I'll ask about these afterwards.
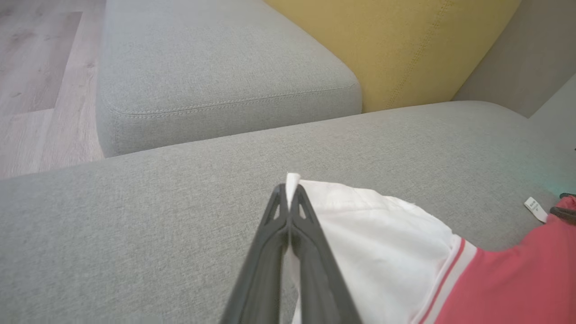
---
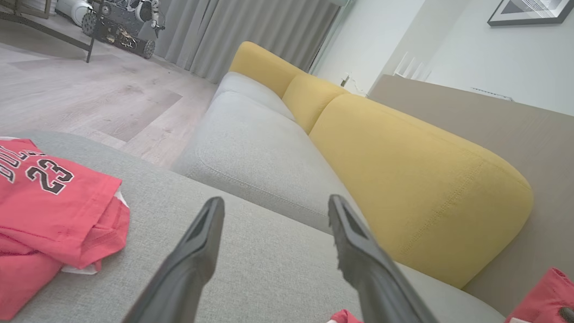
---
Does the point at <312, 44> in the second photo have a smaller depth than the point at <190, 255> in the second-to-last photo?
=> No.
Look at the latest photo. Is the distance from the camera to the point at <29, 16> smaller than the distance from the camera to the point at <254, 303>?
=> No.
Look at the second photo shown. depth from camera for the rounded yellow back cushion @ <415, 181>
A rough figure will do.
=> About 77 cm.
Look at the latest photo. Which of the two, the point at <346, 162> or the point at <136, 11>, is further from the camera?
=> The point at <136, 11>.
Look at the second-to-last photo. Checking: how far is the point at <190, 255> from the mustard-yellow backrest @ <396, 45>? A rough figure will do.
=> About 57 cm.
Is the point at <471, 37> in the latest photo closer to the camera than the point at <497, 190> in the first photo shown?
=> No.
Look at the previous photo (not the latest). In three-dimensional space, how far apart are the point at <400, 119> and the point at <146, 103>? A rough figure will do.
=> About 42 cm.
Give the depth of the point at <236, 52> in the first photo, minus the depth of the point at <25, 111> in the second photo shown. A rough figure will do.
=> -51 cm.
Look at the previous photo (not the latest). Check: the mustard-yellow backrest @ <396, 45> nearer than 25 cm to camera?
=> No.
